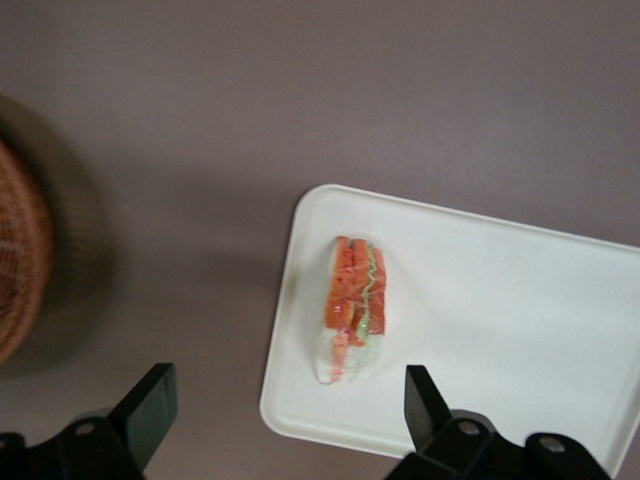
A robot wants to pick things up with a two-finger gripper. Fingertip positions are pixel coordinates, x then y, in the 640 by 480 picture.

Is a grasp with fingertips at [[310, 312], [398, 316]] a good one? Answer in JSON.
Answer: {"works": true}

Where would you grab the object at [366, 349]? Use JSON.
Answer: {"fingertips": [[314, 312], [393, 311]]}

